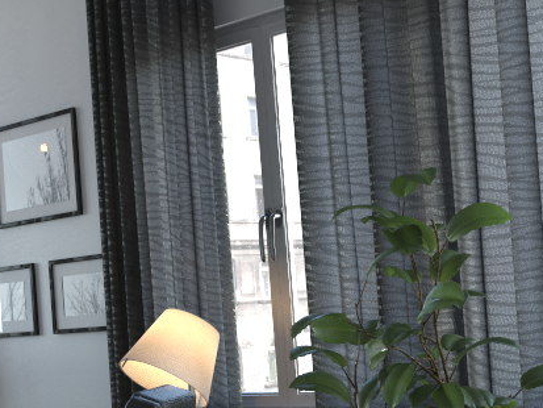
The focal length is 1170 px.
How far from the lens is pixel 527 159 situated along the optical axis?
3576mm

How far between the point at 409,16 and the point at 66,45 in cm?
179

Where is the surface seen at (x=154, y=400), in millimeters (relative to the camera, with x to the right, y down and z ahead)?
(-278, 470, 2755)

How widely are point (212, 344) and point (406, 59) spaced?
3.66ft

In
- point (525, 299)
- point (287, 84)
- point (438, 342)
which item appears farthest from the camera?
point (287, 84)

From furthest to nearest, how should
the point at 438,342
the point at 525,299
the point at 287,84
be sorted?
the point at 287,84 > the point at 525,299 > the point at 438,342

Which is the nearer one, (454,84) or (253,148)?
(454,84)

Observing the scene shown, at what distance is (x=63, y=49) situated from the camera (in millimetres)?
5066

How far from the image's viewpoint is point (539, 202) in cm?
356

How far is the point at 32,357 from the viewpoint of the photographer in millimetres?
5171

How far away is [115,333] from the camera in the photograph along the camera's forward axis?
4.63 m

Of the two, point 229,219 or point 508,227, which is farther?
point 229,219

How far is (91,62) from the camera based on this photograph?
4.82m

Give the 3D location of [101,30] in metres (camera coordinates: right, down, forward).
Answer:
(-0.69, -0.70, 4.75)

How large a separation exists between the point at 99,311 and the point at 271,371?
0.90 meters

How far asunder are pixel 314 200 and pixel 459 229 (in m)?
0.88

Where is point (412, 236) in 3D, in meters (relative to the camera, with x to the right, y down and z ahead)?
(0.37, 0.09, 3.21)

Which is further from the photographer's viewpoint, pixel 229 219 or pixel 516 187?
pixel 229 219

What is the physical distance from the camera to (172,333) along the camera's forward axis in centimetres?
376

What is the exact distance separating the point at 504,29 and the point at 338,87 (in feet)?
1.99

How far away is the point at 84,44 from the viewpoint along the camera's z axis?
498cm

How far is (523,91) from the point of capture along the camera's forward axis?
3.60m

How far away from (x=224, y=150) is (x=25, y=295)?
1279 mm
